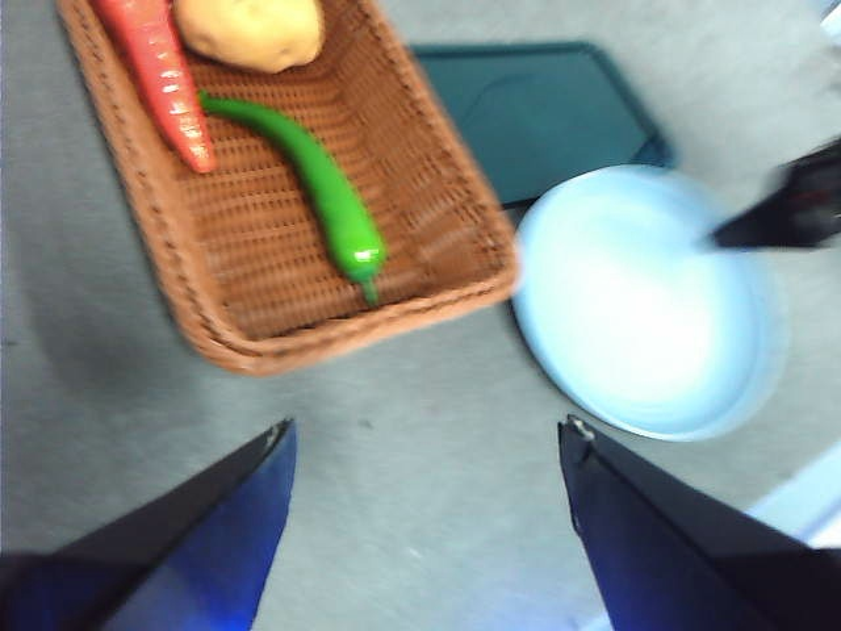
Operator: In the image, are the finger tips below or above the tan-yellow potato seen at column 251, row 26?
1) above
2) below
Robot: 2
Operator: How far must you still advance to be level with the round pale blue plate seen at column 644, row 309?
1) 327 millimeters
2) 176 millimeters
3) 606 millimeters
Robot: 1
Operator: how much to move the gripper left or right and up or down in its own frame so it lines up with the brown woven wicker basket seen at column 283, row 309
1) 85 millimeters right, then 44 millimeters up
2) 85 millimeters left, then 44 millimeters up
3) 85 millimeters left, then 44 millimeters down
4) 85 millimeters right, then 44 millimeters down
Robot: 3
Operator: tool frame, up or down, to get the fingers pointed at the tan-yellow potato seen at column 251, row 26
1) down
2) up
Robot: 2
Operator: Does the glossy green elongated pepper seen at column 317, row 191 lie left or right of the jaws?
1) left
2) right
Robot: 1
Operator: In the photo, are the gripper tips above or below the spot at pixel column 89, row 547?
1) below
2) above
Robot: 2
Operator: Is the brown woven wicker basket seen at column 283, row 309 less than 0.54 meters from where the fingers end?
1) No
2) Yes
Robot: 2
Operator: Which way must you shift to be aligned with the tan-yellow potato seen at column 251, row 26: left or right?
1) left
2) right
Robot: 1
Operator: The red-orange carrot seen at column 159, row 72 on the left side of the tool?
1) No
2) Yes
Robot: 2
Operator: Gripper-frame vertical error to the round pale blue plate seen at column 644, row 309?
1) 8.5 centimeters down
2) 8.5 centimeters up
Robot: 1
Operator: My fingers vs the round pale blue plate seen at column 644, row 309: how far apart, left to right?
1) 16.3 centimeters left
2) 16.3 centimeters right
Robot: 2
